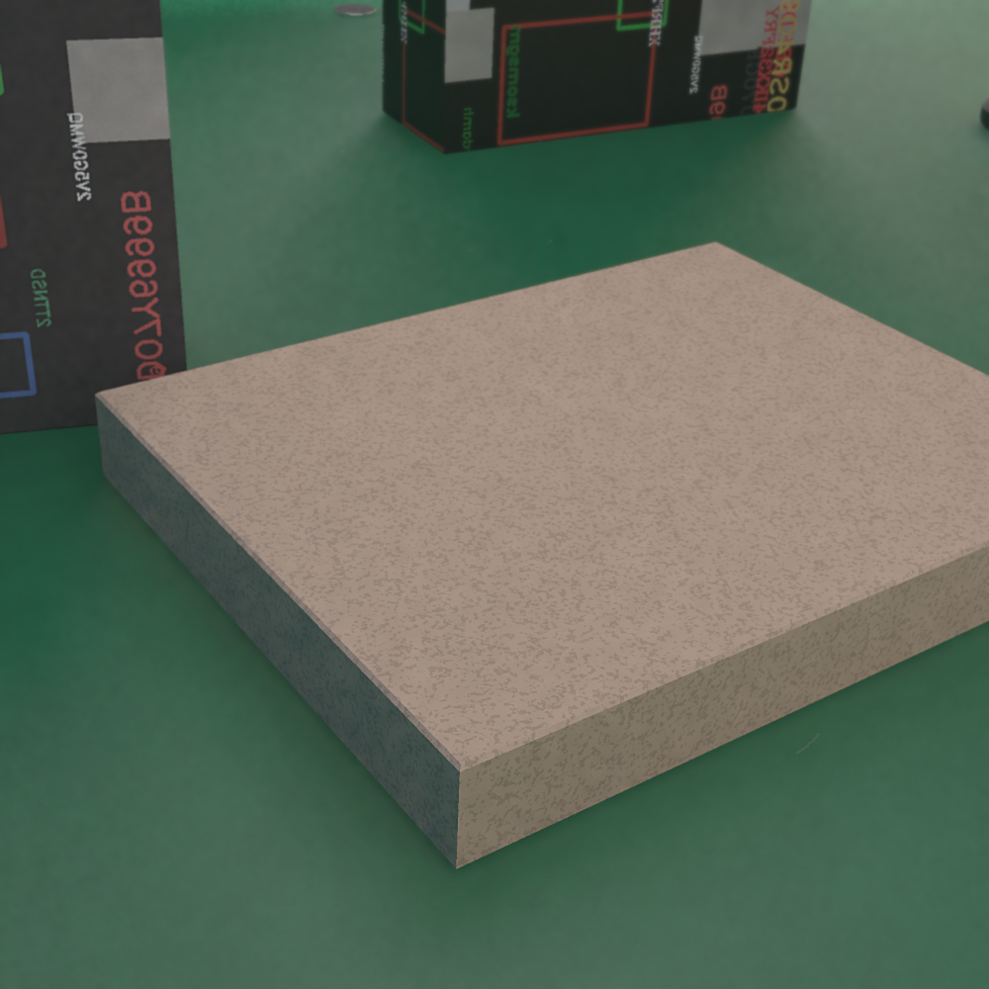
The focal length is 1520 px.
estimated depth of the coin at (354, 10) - 30.5 inches.
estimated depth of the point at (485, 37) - 22.7 inches.
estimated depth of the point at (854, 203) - 22.2 inches.
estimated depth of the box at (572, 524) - 12.6 inches.
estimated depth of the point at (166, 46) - 28.0 inches.
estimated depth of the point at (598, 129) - 24.4 inches.
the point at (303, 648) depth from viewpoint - 11.6 inches.
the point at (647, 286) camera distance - 16.9 inches.
